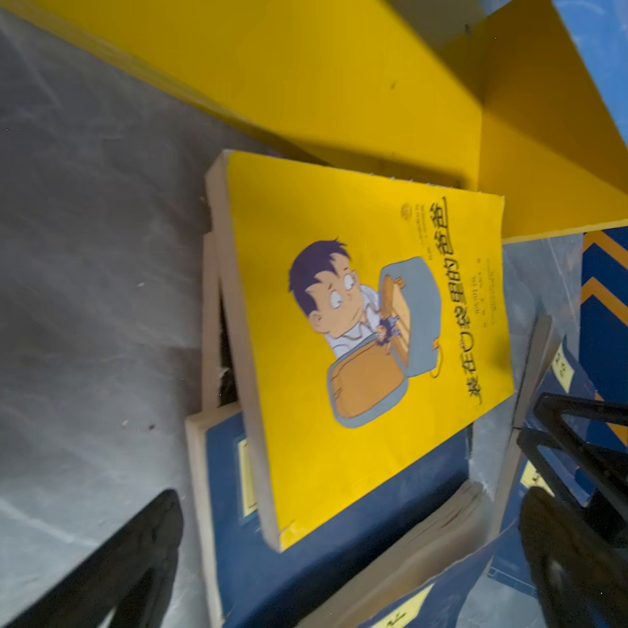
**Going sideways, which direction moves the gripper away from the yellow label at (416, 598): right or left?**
left

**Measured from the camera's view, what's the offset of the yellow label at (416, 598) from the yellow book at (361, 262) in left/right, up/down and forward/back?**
3.1 cm right, 17.0 cm down and 1.6 cm forward

